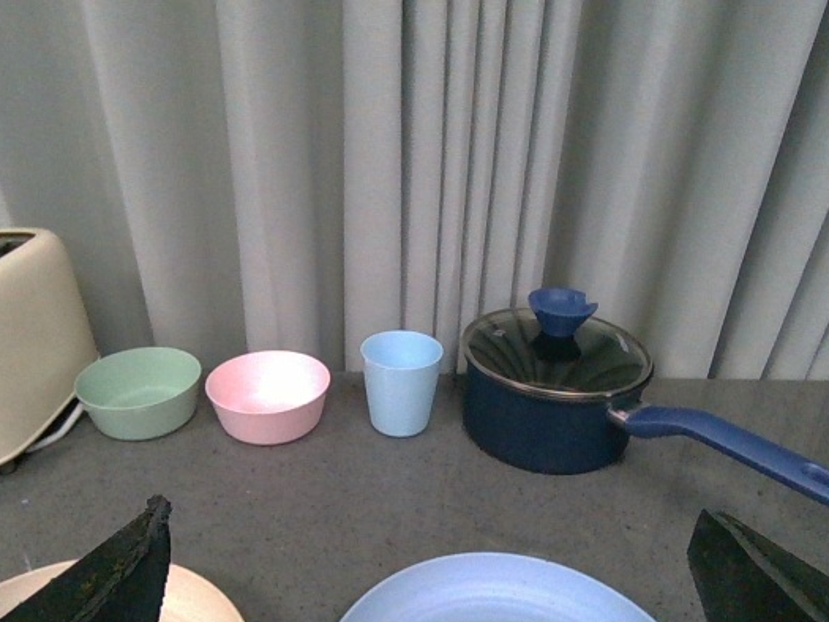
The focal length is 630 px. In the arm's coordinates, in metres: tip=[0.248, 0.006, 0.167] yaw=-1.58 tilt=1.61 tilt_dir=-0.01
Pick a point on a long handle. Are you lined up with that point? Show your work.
Long handle: at (744, 447)
Where the gripper would land if lowered vertically: below the image
Error right in the image ≈ 0.248 m
Error up in the image ≈ 0.294 m
Image right, in the arm's axes = (cos(yaw), sin(yaw)) = (cos(-1.58), sin(-1.58)) = (-0.009, -1.000)
Image up, in the arm's axes = (-sin(yaw), cos(yaw)) = (1.000, -0.009)
Move = error right * image right + error up * image up = 0.248 * (-0.009, -1.000) + 0.294 * (1.000, -0.009) = (0.292, -0.251) m
New position = tip + move = (0.248, 0.006) + (0.292, -0.251) = (0.540, -0.245) m
Distance to move = sqrt(0.292^2 + (-0.251)^2) = 0.385 m
Lined up (within 0.02 m)? 0.385 >= 0.02, so no
